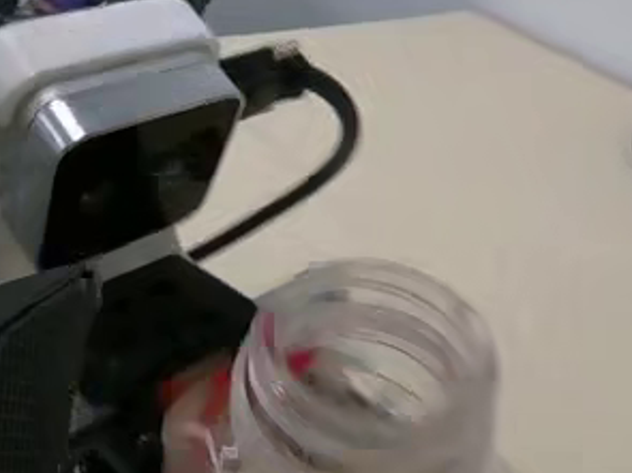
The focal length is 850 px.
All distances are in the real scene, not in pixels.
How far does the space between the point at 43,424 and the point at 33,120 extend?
76 mm

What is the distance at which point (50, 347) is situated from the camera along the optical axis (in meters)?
0.086

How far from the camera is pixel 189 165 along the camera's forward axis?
0.554ft

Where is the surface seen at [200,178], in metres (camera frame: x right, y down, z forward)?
(-0.024, -0.012, 0.175)

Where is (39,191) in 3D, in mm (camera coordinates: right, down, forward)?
(-50, -8, 149)

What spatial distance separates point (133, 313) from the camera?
18.2 cm

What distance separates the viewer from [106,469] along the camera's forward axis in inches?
5.84

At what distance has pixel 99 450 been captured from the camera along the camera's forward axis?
15.1cm

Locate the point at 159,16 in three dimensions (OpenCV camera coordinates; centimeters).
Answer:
(-3.0, -4.3, 16.1)

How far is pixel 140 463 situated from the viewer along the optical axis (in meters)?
0.149

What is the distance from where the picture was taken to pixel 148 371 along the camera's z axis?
16.9cm

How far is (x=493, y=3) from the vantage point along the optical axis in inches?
38.02

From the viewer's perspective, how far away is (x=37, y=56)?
0.476 ft

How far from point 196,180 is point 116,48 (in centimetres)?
3.5
